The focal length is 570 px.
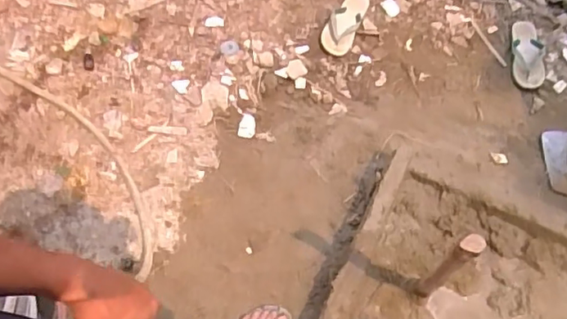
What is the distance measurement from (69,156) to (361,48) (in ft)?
3.044

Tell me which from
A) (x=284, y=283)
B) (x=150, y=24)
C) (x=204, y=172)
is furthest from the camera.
(x=150, y=24)

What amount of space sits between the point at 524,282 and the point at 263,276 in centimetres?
66.0

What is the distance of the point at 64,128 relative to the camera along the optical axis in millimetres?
1606

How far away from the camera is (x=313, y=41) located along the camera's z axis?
180.2cm

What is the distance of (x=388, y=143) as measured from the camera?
163.4 cm

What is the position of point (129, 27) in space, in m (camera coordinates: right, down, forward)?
(-0.472, -0.407, 1.763)

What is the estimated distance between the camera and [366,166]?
1.604 meters

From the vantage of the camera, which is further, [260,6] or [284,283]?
[260,6]

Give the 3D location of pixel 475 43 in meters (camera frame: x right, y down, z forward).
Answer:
(0.636, -0.382, 1.842)

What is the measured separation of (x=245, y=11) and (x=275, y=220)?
739 mm

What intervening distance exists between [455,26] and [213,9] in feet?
2.618

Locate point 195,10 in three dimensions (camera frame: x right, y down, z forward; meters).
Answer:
(-0.281, -0.482, 1.841)

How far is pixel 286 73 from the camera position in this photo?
174.0 centimetres

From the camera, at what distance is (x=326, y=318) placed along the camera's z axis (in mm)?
1256

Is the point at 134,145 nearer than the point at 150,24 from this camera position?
Yes

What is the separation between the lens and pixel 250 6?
184.3 cm

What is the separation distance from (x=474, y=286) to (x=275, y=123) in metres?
0.710

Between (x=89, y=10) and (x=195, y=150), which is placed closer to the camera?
(x=195, y=150)

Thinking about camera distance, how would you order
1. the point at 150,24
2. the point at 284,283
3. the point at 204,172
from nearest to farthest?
the point at 284,283 → the point at 204,172 → the point at 150,24

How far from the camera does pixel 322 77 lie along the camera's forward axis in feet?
5.747

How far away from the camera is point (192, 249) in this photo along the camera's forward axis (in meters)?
1.458

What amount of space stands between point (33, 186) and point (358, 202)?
857 millimetres
